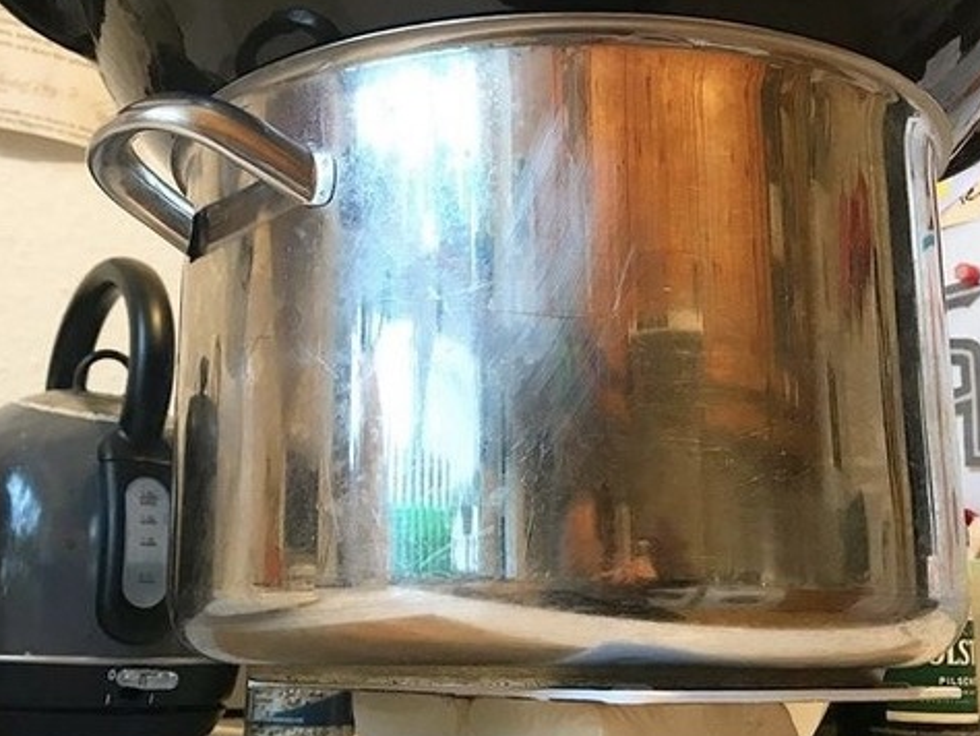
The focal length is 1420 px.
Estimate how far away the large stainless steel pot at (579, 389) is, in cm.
46.7
